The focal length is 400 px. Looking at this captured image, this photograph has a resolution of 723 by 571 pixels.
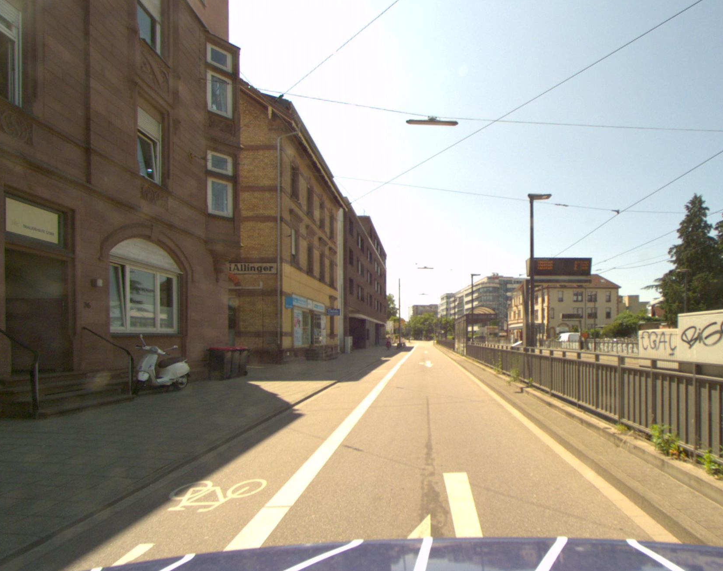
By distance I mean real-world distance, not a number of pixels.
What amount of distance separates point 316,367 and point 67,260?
1272 centimetres

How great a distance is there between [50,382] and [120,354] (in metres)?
2.08

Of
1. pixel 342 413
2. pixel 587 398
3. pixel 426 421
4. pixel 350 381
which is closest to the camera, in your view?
pixel 587 398

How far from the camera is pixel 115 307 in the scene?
10.9m

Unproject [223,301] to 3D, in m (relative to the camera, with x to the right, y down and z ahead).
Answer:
(-4.71, 0.67, 15.26)

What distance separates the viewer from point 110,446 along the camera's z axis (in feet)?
20.4

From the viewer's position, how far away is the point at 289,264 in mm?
22371

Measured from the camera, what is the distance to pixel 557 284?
962 centimetres

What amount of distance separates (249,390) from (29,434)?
5.50 m

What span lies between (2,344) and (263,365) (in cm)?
1383

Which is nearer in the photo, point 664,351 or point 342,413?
point 664,351

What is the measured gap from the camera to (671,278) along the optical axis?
3745cm

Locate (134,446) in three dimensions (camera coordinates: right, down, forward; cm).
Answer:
(-325, 240, 622)

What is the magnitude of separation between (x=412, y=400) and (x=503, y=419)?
311 centimetres

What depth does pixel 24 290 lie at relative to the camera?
9392mm

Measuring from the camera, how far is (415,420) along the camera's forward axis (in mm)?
7360

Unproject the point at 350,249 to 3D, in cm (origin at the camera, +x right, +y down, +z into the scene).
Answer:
(-66, -323, 3930)

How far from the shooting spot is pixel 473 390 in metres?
10.8

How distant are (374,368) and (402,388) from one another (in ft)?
25.9

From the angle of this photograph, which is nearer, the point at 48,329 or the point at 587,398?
the point at 587,398

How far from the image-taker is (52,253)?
9142 mm

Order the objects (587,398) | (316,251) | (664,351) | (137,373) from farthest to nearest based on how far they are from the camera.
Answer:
(316,251)
(137,373)
(587,398)
(664,351)

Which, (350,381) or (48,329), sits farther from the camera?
(350,381)
